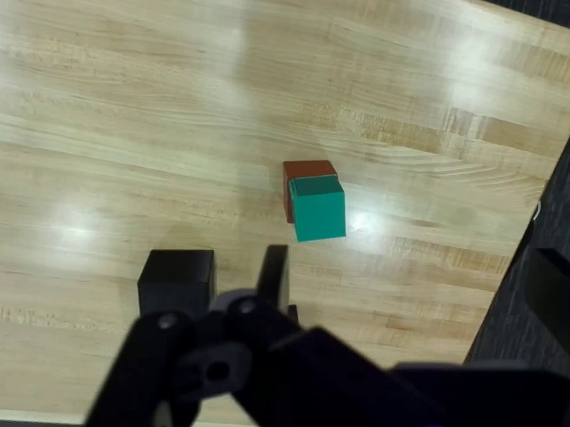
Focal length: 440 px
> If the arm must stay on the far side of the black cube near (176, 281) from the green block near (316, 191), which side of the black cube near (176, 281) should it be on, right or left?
Left.
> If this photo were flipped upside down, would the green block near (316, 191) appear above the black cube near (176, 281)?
No.
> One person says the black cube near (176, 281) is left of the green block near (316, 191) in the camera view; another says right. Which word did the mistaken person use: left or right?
Right.
